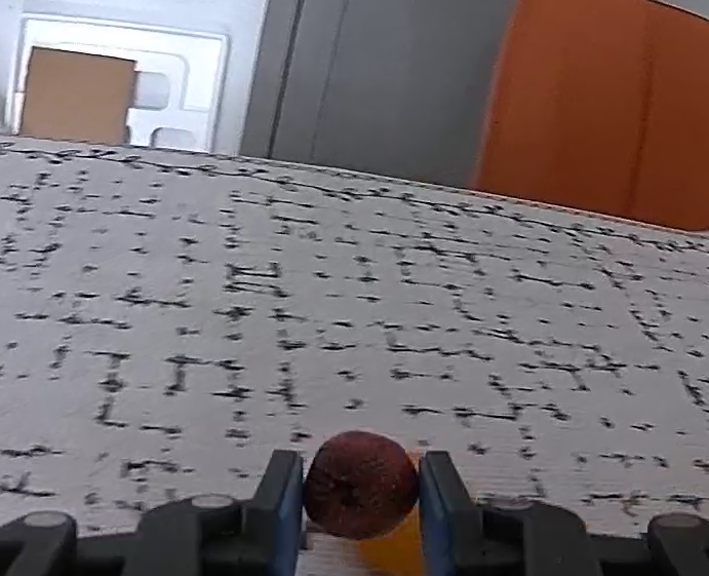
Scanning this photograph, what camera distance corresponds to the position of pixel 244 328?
31.0 centimetres

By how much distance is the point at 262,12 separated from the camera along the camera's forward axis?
1.54 meters

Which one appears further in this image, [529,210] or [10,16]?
[10,16]

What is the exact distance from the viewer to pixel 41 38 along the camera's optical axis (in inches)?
57.71

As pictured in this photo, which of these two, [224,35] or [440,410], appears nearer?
[440,410]

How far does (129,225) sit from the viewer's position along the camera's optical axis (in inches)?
14.41

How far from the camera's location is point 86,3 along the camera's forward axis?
1.47 metres

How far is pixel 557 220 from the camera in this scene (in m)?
0.50

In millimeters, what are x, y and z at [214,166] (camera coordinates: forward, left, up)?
(450, 84, 72)

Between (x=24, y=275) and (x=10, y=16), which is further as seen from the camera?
(x=10, y=16)

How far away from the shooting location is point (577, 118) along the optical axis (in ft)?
2.38

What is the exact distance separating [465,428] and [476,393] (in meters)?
0.02

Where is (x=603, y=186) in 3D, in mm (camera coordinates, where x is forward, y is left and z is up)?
(774, -263, 108)

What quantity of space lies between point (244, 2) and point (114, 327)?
4.552ft

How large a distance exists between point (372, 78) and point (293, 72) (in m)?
0.17

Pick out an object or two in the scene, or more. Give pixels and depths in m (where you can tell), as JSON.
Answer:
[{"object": "patterned tablecloth", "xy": [168, 299], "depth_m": 0.316}, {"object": "small orange fruit", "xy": [397, 547]}, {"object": "small dark red round fruit", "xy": [362, 483], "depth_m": 0.135}]

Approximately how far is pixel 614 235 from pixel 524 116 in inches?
8.10

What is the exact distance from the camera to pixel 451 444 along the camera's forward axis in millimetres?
272
